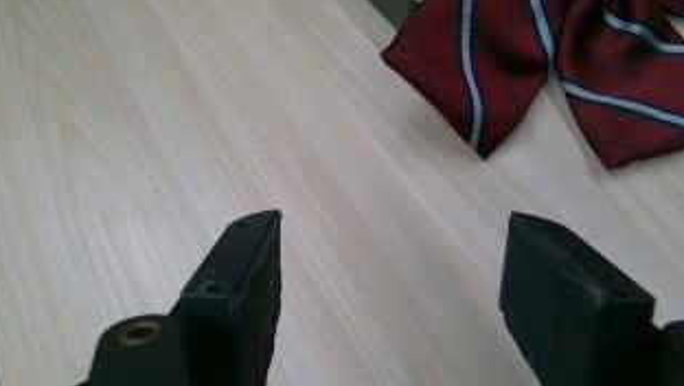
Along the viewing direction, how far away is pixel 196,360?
71 mm
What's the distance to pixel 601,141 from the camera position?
187 mm
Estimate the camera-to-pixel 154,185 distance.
219 mm
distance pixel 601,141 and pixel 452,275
79 mm
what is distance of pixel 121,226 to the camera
214 mm
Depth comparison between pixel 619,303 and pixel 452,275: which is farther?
pixel 452,275
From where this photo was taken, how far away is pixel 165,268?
203 mm
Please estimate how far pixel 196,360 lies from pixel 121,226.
162 mm
